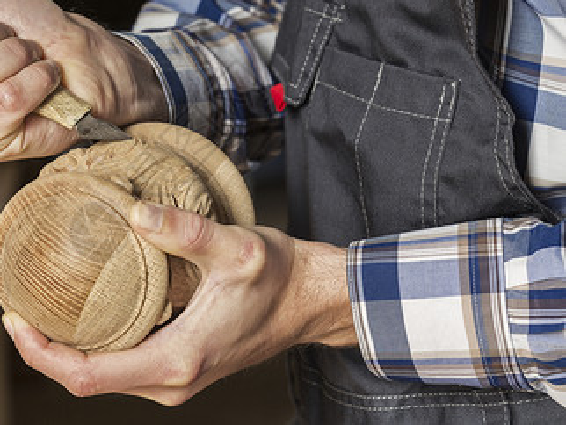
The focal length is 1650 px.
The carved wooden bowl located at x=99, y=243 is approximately 10 cm in width.
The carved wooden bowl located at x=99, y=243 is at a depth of 89 cm.
